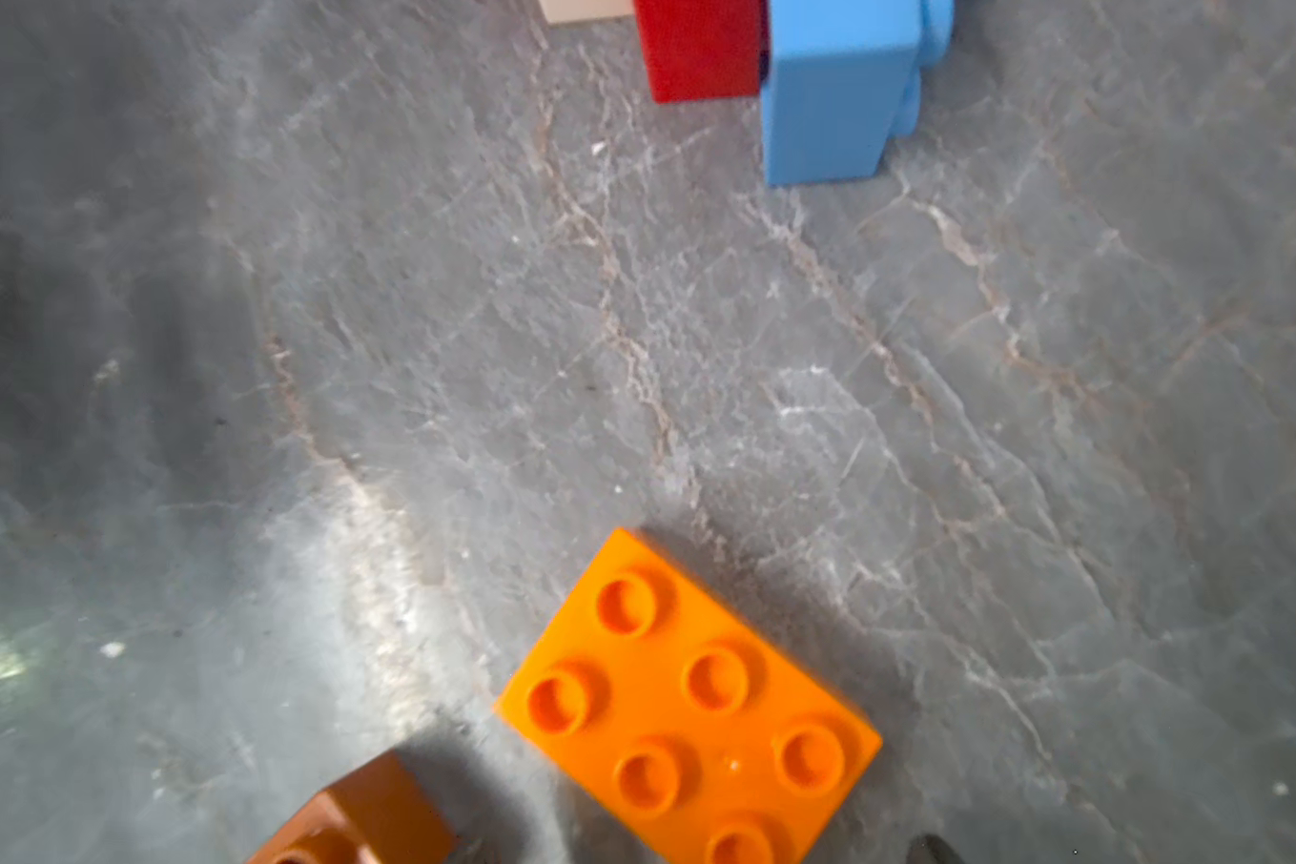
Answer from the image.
Query: Once the photo is flipped left to right, which side of the frame holds the blue brick at pixel column 858, row 24, right or left?
Result: Left.
Query: Reading the picture downward from its upper edge, which comes last, the orange oblong studded plastic brick at pixel column 706, row 739 or the blue brick at pixel column 858, row 24?
Result: The orange oblong studded plastic brick.
